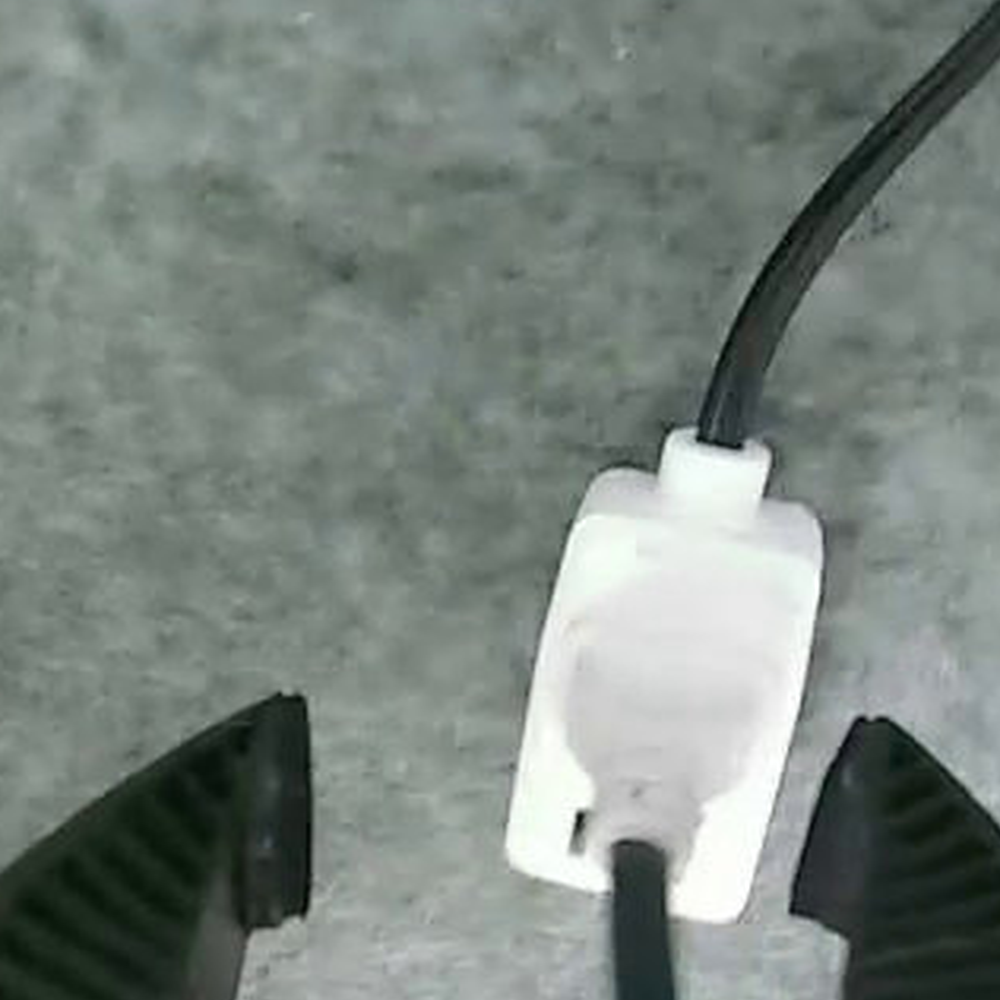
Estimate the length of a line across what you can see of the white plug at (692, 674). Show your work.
Actual size ≈ 2.9 cm
Edge pixels: (544, 641), (800, 698)
Size in pixels = √((800 − 544)² + (698 − 641)²) = 262 px
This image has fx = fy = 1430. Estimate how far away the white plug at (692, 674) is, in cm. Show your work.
Distance from the camera = focal length × actual size / size in pixels = 1430 × 2.9 / 262 = 15.8 cm
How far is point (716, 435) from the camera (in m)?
0.165
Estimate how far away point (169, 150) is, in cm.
16.0
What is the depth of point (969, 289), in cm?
16.4
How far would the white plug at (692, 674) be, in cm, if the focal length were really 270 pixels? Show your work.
Distance from the camera = focal length × actual size / size in pixels = 270 × 2.9 / 262 = 3.0 cm
